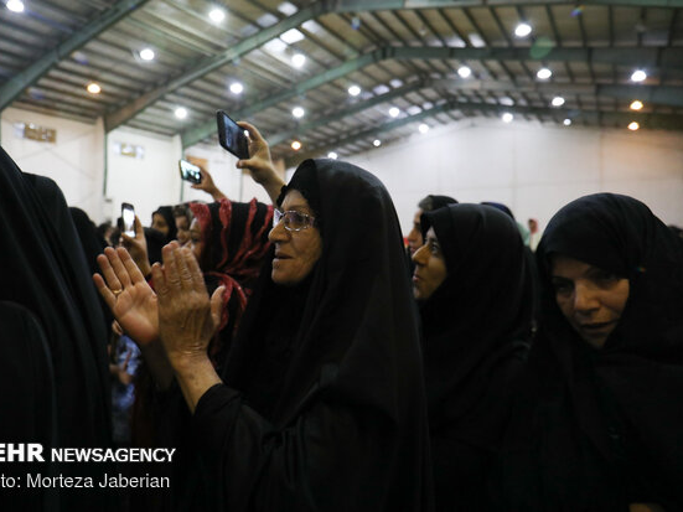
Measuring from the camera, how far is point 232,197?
15.8m

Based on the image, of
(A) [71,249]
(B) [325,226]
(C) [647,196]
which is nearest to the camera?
(B) [325,226]

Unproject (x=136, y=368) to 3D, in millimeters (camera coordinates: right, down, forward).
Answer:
(-1005, 554, 2561)

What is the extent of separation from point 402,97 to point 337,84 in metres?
2.42

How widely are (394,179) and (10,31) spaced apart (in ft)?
38.5

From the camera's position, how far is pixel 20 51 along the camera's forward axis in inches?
379

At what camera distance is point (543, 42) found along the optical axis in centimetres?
1001

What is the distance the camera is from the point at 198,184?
9.90 ft

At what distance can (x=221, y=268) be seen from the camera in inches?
99.8

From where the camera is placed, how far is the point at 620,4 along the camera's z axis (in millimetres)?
7488

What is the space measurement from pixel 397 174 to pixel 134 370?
15.8 meters

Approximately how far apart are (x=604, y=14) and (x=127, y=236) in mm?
8904

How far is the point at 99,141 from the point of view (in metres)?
12.8

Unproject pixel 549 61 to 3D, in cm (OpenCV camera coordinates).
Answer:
(403, -377, 1031)

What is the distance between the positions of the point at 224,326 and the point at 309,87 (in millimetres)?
11303

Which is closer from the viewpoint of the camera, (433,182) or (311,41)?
(311,41)

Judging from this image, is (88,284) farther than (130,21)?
No

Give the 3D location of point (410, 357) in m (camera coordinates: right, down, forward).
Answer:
(0.16, 0.23, 1.21)

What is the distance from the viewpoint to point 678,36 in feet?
28.6

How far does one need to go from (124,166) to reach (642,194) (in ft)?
44.1

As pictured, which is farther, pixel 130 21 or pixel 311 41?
pixel 311 41

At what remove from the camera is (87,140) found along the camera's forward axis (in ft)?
41.6

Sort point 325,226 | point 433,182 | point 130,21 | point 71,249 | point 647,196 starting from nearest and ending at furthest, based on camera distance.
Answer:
point 325,226, point 71,249, point 130,21, point 647,196, point 433,182
